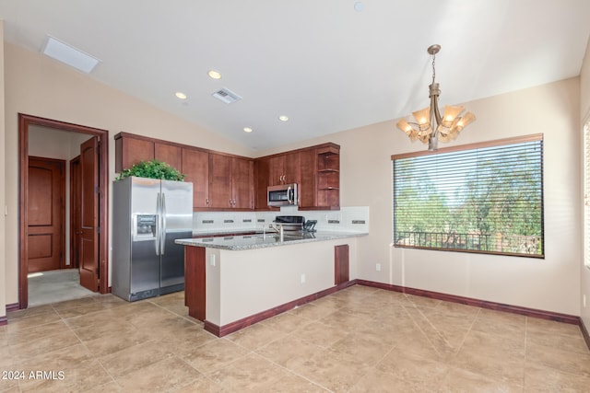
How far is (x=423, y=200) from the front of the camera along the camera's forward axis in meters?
4.28

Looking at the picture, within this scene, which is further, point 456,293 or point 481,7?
point 456,293

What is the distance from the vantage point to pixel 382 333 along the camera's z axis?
2.91 meters

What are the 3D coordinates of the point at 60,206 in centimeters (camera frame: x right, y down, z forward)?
(-509, 22, 633)

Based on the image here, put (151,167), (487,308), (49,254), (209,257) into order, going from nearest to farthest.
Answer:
(209,257) < (487,308) < (151,167) < (49,254)

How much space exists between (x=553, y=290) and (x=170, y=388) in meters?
3.95

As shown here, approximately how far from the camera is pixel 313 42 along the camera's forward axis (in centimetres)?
307

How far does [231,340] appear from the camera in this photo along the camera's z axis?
9.00 ft

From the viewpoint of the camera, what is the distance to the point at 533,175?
11.2 ft

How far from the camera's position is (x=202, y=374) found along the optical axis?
219cm

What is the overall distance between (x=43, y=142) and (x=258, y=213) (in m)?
4.72

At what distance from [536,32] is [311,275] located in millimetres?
3477

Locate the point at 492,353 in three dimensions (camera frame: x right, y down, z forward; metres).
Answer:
(1.69, 1.35, 2.49)

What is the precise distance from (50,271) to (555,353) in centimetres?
800

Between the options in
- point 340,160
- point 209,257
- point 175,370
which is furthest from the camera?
point 340,160

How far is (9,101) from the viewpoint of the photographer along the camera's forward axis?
11.9 ft

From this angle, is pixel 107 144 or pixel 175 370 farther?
pixel 107 144

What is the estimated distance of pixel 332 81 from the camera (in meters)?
3.73

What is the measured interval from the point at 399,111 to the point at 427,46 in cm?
142

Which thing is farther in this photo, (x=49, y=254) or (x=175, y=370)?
(x=49, y=254)

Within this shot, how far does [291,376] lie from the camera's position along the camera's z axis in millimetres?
2156

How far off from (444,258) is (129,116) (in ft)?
17.1

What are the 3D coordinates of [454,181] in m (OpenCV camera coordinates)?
(2.18, -0.20, 4.00)
